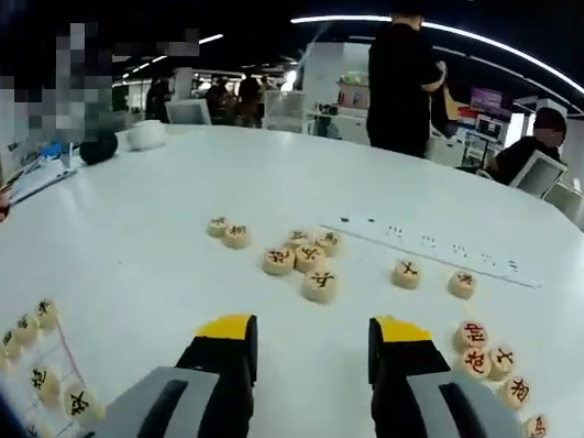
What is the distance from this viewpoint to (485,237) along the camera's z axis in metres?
0.244

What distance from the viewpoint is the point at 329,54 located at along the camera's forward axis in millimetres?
3687

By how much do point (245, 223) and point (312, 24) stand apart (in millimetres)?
5156

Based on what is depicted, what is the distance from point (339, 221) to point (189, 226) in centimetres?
17.3

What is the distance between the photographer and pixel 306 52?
381.9 cm

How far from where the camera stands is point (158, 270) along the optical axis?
0.178m

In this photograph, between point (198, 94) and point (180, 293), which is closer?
point (180, 293)

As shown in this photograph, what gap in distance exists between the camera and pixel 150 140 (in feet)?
1.963

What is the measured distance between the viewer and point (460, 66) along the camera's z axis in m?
3.096

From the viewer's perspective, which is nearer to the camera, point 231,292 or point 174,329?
point 174,329

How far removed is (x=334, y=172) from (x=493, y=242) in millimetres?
318

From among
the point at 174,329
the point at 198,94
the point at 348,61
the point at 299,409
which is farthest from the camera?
the point at 198,94

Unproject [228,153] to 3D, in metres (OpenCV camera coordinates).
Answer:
(-0.160, -0.160, 0.546)

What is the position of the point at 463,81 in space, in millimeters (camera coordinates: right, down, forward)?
(3556, -2890, 3244)

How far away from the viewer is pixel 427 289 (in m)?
0.169

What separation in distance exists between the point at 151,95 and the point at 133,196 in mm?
5358

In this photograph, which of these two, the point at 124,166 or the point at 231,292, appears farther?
the point at 124,166

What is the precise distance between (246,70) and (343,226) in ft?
16.590

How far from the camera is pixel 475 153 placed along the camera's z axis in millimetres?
3274

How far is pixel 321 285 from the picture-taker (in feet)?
0.538

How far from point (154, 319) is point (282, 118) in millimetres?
2497

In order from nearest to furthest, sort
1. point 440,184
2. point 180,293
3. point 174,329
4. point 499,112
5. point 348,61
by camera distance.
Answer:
point 174,329
point 180,293
point 440,184
point 499,112
point 348,61

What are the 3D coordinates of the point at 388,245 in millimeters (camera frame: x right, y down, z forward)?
(101, 29, 229)
